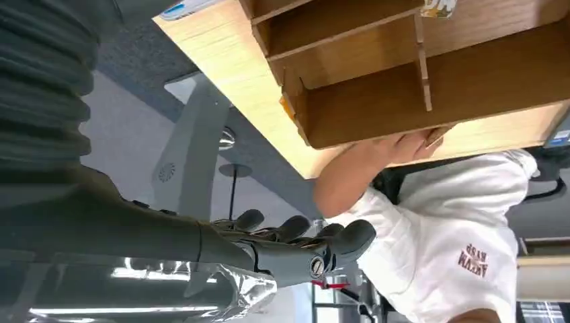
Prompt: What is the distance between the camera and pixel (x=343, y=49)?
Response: Approximately 23.2cm.

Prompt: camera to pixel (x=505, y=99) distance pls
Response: The depth is 19.2cm.

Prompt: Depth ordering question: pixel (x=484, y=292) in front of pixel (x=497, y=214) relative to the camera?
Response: Yes.

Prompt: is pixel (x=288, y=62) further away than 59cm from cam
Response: No.

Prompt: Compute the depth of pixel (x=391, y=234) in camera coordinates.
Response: Pixel (x=391, y=234) sits about 64.1cm away.

